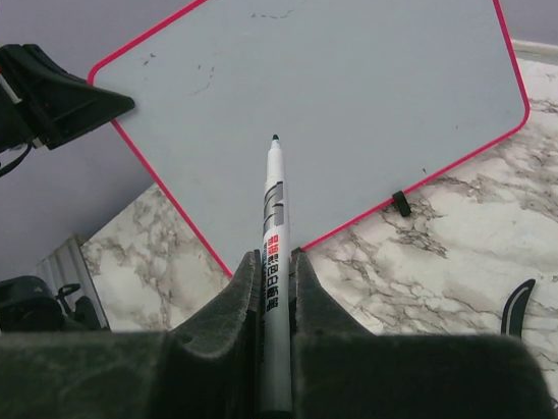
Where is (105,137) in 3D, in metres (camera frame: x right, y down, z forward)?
(-0.325, -0.136, 0.763)

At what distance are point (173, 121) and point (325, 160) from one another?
0.566 ft

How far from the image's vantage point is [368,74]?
0.426m

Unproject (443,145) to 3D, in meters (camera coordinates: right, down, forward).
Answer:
(0.196, -0.077, 0.465)

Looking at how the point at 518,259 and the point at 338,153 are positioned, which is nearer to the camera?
the point at 518,259

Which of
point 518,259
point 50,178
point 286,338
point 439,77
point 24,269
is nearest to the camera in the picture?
point 286,338

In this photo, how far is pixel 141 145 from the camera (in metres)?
0.439

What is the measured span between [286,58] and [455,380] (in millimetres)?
420

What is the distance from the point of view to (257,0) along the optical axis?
0.393m

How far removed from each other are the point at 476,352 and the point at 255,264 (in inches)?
3.98

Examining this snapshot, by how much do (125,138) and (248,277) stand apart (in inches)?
14.47

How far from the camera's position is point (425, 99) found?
44.1cm

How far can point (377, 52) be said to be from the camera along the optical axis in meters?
0.417

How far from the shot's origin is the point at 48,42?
25.77 inches

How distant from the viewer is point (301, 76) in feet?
1.389

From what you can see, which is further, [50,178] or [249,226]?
[50,178]

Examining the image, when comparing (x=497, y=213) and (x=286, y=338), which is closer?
(x=286, y=338)

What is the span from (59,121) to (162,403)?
442mm

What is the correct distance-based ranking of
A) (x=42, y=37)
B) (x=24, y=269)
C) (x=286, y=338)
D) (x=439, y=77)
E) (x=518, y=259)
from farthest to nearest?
(x=24, y=269), (x=42, y=37), (x=439, y=77), (x=518, y=259), (x=286, y=338)

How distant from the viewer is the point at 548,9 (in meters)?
0.531

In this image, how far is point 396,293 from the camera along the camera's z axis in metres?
0.432

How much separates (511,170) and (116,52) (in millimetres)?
456

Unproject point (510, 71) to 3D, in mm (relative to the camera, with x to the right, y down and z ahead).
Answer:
(263, -156, 436)
